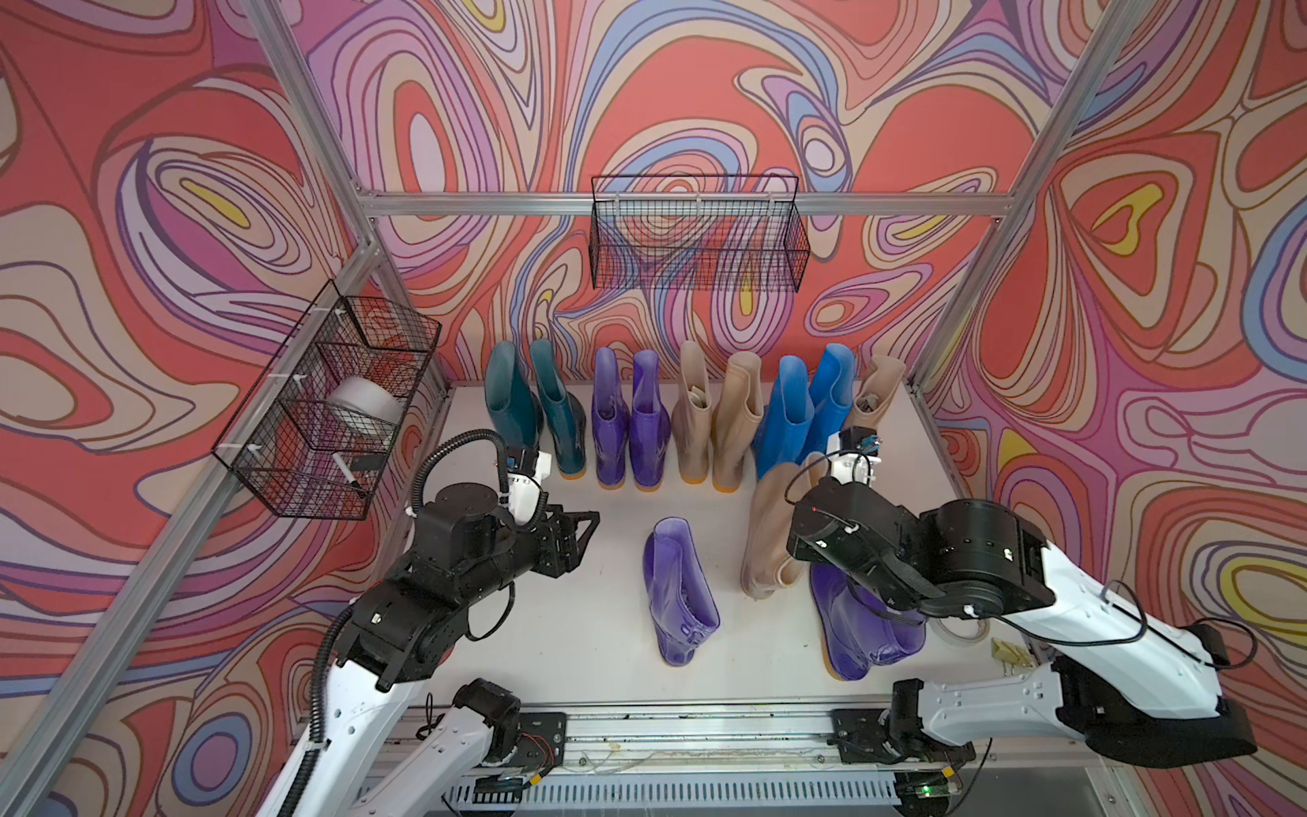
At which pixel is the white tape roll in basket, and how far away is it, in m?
(362, 395), 0.749 m
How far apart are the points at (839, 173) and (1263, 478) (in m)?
0.712
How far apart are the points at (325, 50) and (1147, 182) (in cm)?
117.9
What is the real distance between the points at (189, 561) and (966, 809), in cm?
103.0
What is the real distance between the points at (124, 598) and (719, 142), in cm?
100.4
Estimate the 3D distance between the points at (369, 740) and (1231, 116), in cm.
110.8
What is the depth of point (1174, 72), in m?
0.648
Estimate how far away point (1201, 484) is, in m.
0.613
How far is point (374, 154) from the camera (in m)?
0.852
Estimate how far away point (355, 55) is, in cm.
74.8
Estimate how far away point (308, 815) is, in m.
0.378
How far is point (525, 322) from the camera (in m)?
1.138
